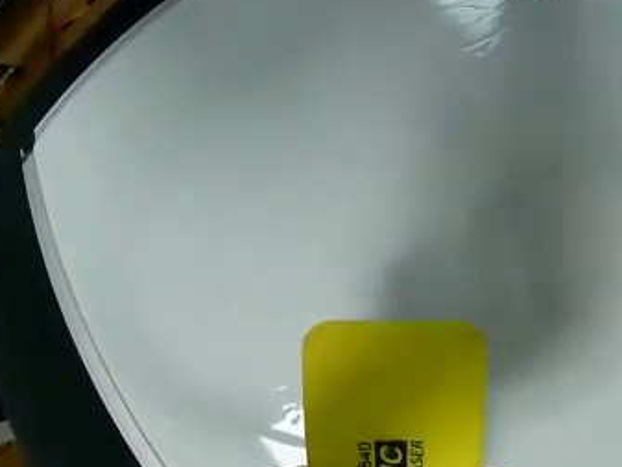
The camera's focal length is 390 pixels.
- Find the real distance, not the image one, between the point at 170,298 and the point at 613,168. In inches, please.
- 9.8 in
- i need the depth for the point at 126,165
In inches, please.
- 9.1 in
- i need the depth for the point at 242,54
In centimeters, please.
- 22.4 cm
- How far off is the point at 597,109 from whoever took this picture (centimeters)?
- 16.7 cm
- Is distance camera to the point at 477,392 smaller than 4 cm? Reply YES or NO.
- NO
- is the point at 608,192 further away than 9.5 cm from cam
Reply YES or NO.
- YES
